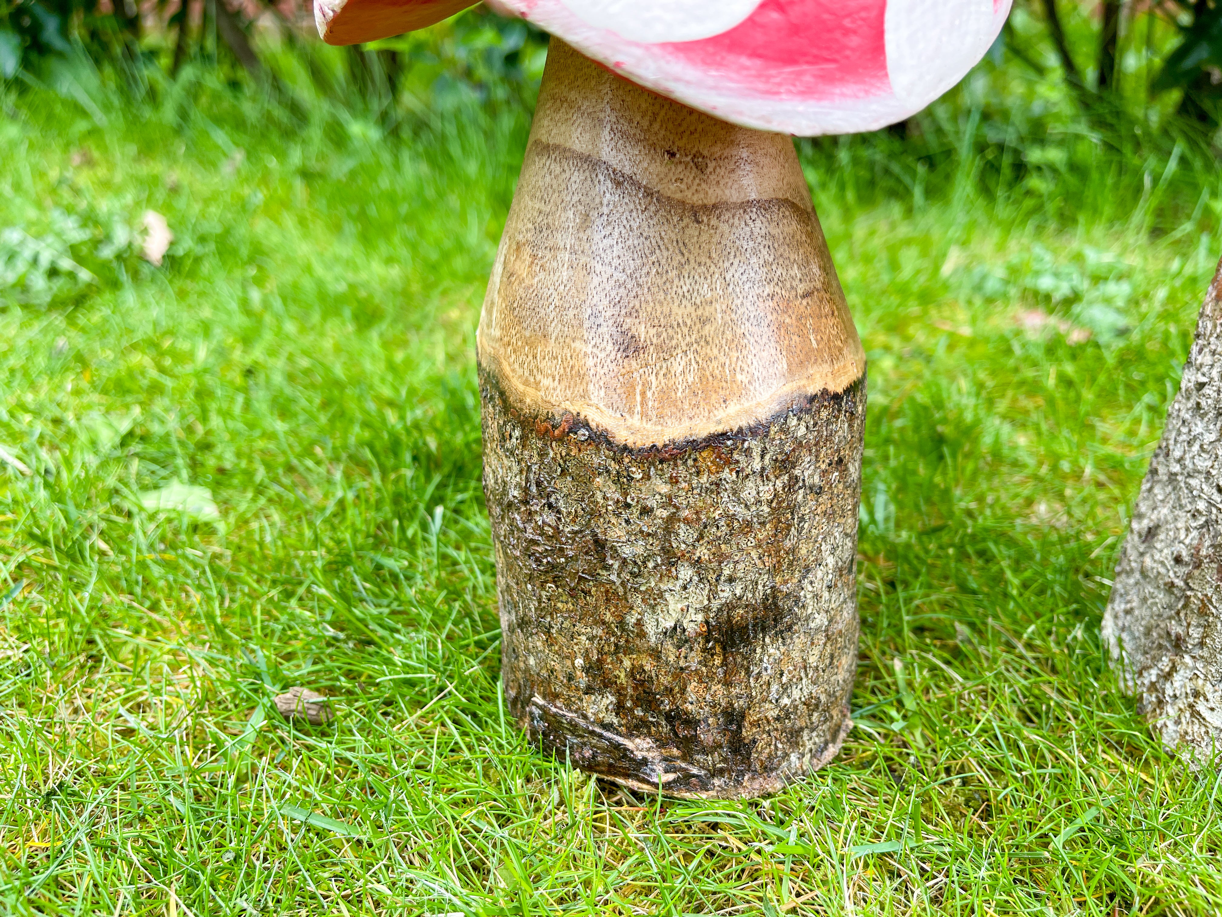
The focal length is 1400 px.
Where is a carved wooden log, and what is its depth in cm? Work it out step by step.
Position in the image: (669, 449)
Edges: (638, 88), (699, 791)
Span in the image = sqrt((699 - 638)^2 + (791 - 88)^2) = 706 px
Physical span: about 22.5 cm
Distance from the camera = focal length * physical span / span in the image = 1400 * 22.5 / 706 = 44.6 cm
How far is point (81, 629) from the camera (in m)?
0.55
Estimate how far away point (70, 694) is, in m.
0.52
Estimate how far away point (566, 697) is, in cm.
49.0
